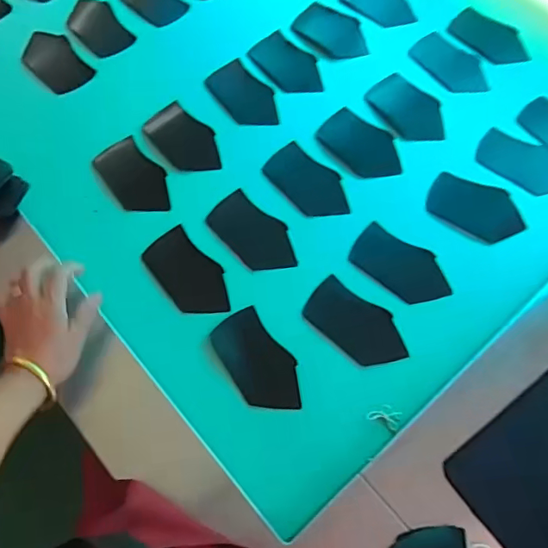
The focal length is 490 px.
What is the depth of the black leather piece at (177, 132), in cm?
70.8
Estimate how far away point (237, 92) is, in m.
0.742
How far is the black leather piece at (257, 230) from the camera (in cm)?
65.5
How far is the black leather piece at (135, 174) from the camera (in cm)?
68.0
